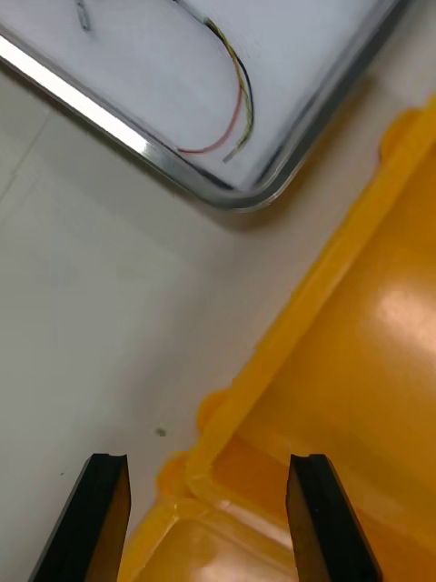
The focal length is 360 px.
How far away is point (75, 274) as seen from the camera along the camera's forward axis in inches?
10.44

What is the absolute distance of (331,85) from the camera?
246mm

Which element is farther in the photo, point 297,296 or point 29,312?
point 29,312

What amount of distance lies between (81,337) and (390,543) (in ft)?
0.96

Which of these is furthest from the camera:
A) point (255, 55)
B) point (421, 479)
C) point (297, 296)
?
point (421, 479)

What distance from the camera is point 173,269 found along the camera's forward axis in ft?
0.89

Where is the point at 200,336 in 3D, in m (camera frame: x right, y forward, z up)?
(-0.008, 0.278, -0.036)

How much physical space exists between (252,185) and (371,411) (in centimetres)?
20.0

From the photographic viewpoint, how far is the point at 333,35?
0.24m

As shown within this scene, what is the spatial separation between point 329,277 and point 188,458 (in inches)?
5.39

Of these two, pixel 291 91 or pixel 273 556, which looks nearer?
pixel 273 556

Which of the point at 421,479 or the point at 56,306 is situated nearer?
the point at 56,306

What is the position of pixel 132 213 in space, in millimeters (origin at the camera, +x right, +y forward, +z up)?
(-57, 263, 57)

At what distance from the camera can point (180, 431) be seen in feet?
0.94

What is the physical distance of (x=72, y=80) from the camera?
0.24 m

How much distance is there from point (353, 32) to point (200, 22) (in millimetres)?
106

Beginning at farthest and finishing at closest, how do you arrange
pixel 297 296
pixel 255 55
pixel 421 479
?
pixel 421 479 > pixel 255 55 > pixel 297 296

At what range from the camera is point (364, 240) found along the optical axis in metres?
0.21

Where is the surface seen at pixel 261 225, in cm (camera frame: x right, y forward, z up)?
(3.8, 26.7, 4.8)

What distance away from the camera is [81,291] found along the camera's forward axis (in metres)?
0.27

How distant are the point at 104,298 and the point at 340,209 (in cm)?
18.8

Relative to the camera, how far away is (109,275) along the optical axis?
0.27 meters

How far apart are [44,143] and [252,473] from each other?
279mm
